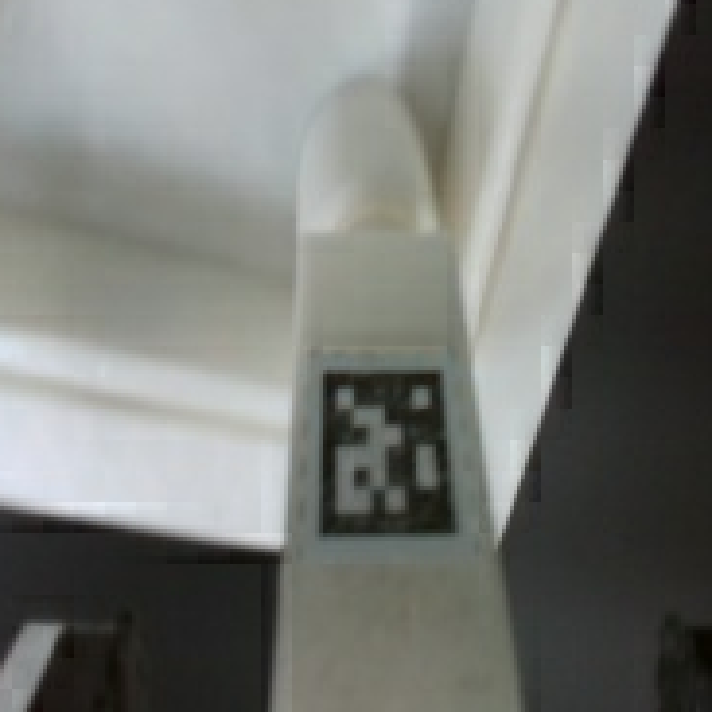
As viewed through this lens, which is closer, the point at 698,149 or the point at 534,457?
the point at 698,149

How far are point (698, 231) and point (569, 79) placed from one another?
0.073 metres

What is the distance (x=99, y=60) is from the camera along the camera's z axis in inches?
5.37

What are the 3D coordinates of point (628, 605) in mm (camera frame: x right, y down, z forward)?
(98, 51, 223)

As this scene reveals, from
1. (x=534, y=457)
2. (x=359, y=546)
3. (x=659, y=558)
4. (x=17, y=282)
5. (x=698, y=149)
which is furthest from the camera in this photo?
(x=659, y=558)

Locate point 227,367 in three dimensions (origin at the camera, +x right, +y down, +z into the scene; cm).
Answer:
(-2.9, 0.1, 13.7)

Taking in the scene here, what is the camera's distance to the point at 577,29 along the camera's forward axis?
0.378ft

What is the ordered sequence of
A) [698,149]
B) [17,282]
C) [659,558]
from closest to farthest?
[17,282] → [698,149] → [659,558]

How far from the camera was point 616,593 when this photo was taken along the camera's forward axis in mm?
220

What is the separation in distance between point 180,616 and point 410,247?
13.1cm

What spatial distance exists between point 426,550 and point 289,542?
18mm

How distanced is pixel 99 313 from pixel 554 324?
4.00 inches

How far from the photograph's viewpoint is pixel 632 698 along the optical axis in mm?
244

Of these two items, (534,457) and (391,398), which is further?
(534,457)

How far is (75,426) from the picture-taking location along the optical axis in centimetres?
13.7

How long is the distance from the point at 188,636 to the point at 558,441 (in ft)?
0.416

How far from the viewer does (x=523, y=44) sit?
0.115 meters

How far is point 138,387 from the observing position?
0.442ft

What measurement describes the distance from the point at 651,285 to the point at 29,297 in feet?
0.522

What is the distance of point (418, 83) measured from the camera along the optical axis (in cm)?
14.4

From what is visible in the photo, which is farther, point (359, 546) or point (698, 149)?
point (698, 149)

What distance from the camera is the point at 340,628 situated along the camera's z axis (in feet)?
0.254

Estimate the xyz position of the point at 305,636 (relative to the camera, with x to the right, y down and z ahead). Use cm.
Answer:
(-0.6, 2.0, 7.7)
